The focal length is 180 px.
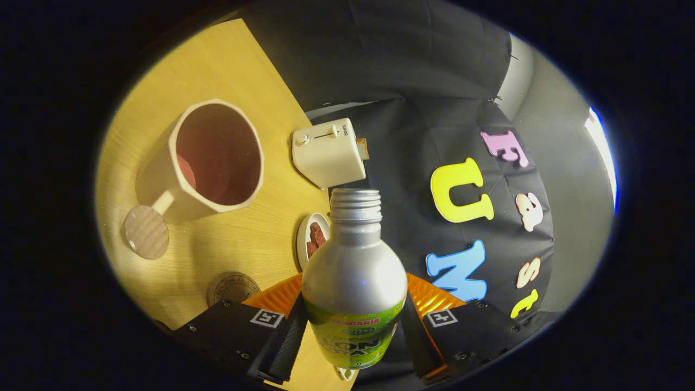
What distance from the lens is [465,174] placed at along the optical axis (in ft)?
2.205

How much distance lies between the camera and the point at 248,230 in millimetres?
201

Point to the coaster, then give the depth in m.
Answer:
(232, 288), 0.133 m

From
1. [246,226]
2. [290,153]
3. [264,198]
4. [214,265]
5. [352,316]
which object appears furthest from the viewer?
[290,153]

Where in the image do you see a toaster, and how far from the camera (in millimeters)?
[328, 152], 371 millimeters

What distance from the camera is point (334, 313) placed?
0.080 m

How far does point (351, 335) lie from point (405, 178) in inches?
27.22

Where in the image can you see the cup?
(214, 157)

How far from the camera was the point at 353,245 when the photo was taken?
0.306ft

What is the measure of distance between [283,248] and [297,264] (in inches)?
1.84

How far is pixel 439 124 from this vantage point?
2.479 feet

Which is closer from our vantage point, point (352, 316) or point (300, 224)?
point (352, 316)

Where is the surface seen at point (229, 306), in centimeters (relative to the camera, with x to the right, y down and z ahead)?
(-6.6, 6.5, 6.2)

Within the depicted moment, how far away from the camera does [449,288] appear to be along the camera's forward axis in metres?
0.567

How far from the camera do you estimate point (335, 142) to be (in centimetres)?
36.7

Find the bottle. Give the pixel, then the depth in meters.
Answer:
(353,276), 0.084 meters

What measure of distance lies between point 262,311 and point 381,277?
0.068 metres

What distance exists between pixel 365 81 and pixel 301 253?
88.9cm

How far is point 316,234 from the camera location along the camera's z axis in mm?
347

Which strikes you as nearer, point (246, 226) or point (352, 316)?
point (352, 316)

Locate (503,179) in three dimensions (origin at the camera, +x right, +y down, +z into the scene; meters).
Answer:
(0.774, -0.136, 0.656)
